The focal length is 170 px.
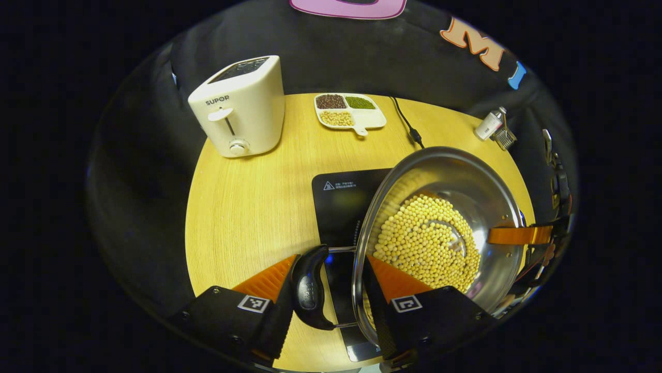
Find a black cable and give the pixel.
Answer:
(415, 136)

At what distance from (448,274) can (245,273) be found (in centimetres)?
28.4

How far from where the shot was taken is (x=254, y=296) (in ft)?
0.21

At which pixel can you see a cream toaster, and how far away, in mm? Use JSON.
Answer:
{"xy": [239, 106], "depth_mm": 160}

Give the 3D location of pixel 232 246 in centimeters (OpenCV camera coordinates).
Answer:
(-14.4, 9.1, 19.7)

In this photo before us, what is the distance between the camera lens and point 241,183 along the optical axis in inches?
9.54

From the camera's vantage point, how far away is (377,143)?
0.31 metres

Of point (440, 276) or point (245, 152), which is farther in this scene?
point (245, 152)

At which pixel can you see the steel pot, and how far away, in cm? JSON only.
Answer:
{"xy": [444, 228], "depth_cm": 18.9}

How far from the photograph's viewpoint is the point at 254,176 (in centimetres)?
25.0

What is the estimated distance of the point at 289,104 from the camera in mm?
340

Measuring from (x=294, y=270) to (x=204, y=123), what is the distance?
0.789 feet

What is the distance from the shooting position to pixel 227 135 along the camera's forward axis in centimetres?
19.8

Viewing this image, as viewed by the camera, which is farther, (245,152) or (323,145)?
(323,145)

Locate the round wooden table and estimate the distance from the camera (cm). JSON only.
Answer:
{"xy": [247, 207], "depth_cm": 22.6}

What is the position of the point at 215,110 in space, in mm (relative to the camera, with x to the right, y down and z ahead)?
(-150, -118, 149)

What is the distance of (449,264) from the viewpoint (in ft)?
0.54

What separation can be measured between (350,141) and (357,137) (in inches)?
0.79

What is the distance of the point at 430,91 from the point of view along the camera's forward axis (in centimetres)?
37.1

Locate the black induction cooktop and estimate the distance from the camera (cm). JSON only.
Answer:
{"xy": [341, 207], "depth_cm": 19.9}

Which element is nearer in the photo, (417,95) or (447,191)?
(447,191)

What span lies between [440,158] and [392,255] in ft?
0.45
